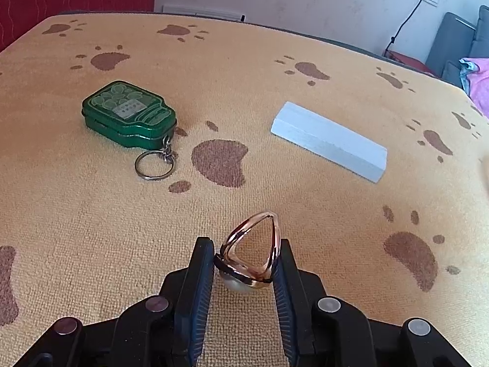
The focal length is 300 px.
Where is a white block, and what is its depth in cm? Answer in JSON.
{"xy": [331, 142], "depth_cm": 21.1}
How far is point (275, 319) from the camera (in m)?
0.13
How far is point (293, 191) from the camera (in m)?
0.19
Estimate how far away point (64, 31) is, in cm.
31.7
